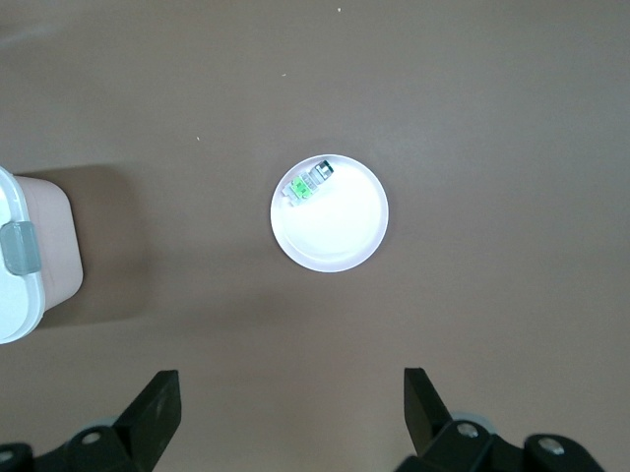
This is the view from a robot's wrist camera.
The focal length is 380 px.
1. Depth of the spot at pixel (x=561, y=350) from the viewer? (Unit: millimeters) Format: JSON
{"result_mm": 633}
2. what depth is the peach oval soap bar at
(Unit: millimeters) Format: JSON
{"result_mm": null}
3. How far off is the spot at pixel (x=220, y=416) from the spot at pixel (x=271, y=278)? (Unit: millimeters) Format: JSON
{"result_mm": 260}
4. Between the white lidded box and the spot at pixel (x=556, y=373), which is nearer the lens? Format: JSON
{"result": "white lidded box"}
